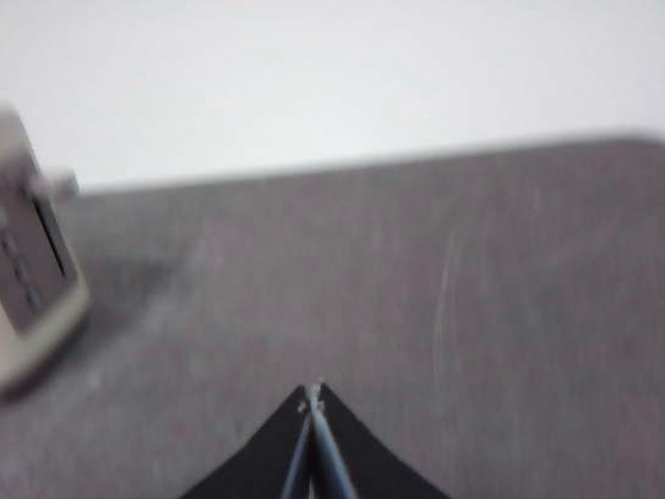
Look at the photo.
From the jaws, how far left or right is the button located at (61, 184)? (Unit: millimetres) Roughly is fine. Just the number. Use signs: + is right.

-167

In the direction the gripper is pointing, how far off is the button located at (61, 184)? (Unit: millimetres) Roughly is fine. Just the number.

267

